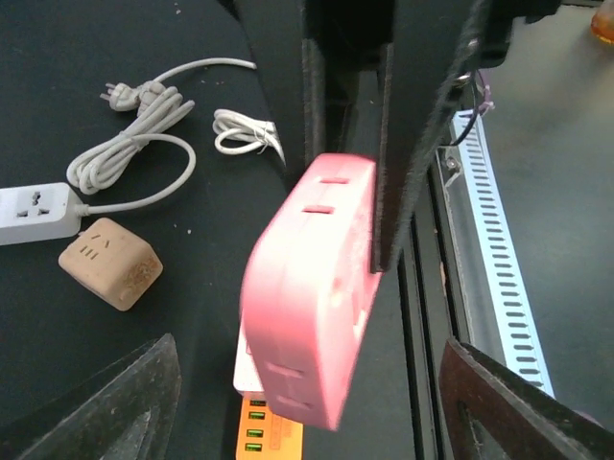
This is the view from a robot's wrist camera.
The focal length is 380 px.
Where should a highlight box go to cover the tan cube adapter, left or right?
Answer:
left
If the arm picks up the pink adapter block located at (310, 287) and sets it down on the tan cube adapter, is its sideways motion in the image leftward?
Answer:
yes
